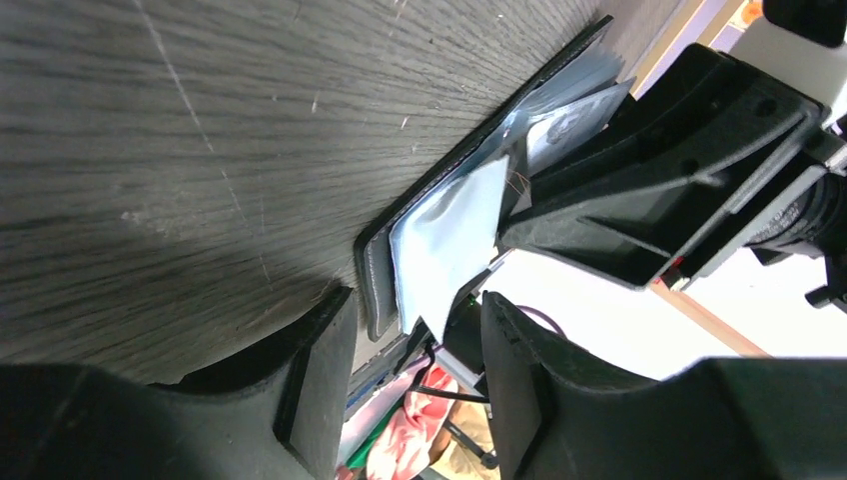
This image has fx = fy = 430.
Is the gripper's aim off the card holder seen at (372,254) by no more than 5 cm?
yes
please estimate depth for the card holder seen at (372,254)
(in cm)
It's 14 cm away.
